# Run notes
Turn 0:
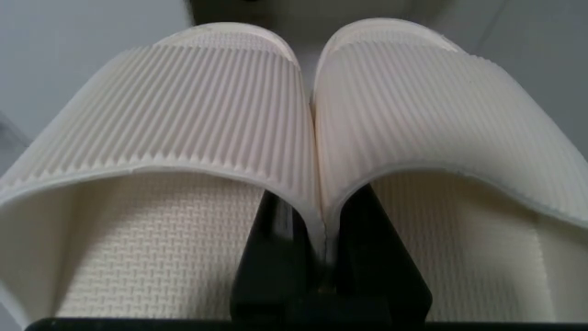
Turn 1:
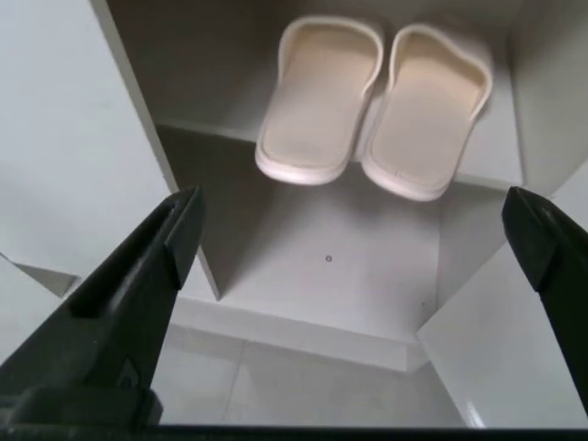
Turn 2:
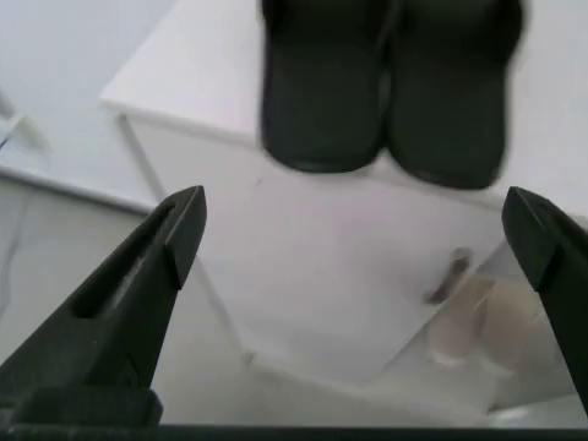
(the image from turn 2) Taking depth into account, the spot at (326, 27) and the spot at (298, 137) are 91 millimeters apart.
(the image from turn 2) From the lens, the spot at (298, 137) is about 233 millimeters away.
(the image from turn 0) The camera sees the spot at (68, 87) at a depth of 327 millimeters.
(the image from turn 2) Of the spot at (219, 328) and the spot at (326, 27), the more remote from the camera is the spot at (219, 328).
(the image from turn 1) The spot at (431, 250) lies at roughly 464 millimeters from the camera.
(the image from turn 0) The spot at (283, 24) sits 385 millimeters from the camera.
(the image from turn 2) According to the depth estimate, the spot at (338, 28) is 266 millimeters from the camera.
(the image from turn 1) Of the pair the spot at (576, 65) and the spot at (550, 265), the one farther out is the spot at (576, 65).
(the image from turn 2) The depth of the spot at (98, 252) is 967 millimeters.
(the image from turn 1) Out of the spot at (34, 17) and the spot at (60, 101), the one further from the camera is the spot at (60, 101).
